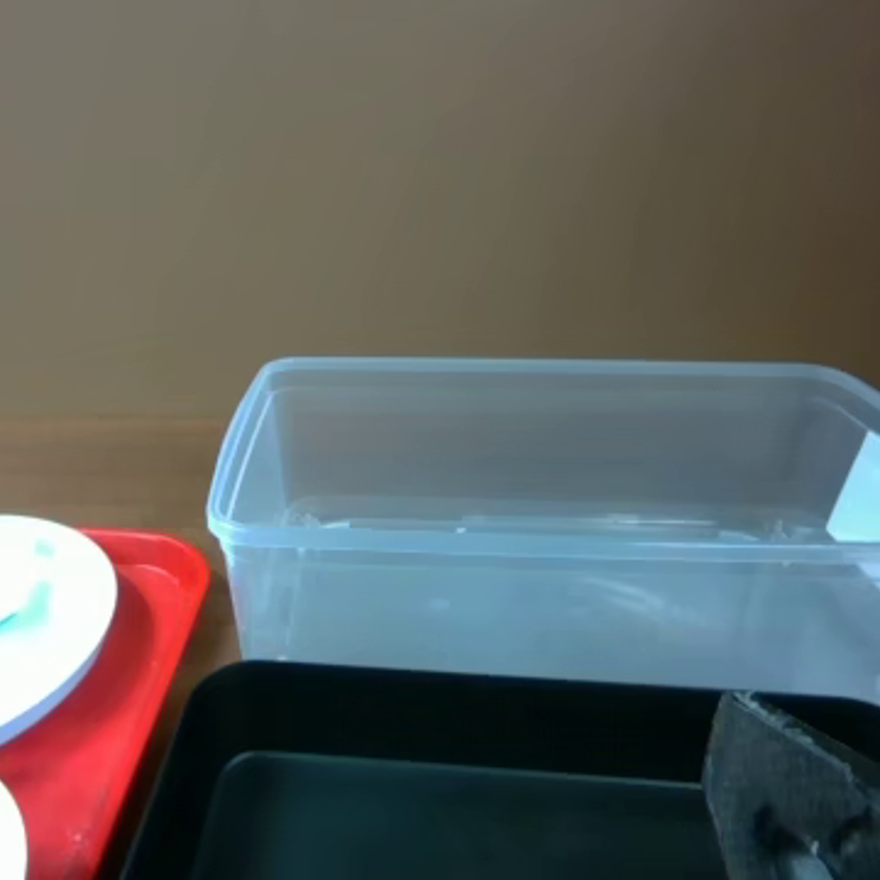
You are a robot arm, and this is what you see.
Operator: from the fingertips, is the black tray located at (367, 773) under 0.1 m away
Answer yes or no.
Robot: No
